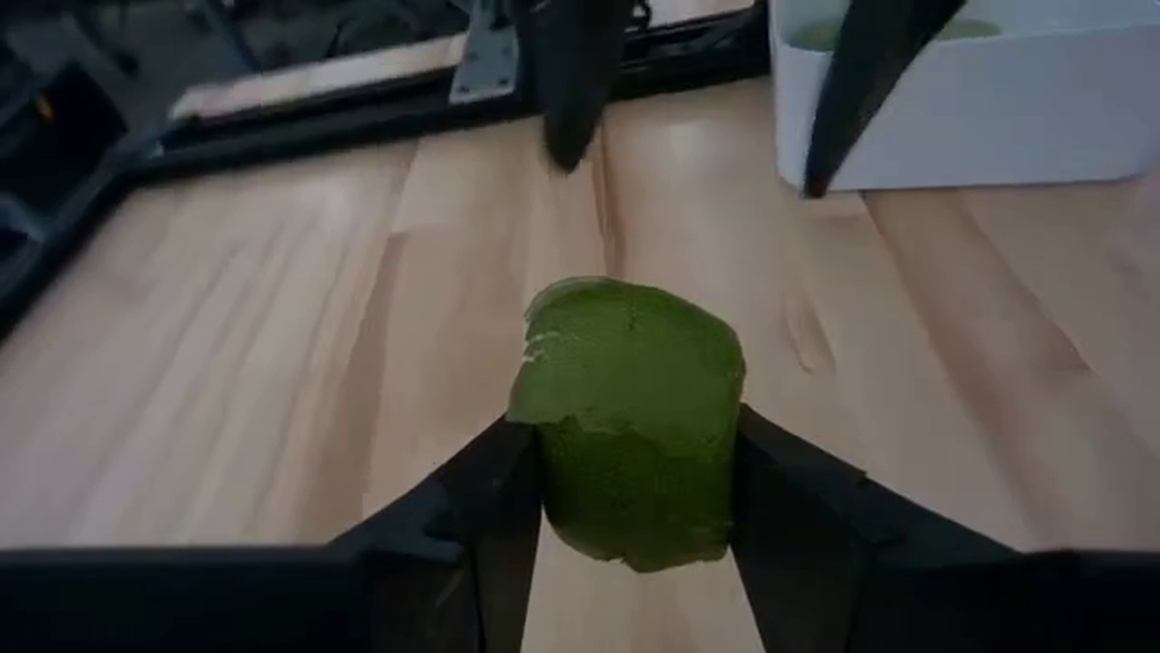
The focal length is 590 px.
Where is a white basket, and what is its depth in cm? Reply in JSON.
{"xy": [1021, 107], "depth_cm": 26.8}
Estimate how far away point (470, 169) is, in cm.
40.4
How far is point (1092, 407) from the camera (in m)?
0.22
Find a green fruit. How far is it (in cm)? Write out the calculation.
Position in the image: (626, 390)
Edge pixels: (610, 558), (636, 286)
Size in the image = sqrt((636 - 610)^2 + (558 - 286)^2) = 273 px
Actual size: about 4.7 cm
Distance from the camera = focal length * actual size / size in the image = 590 * 4.7 / 273 = 10.2 cm
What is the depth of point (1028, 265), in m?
0.27
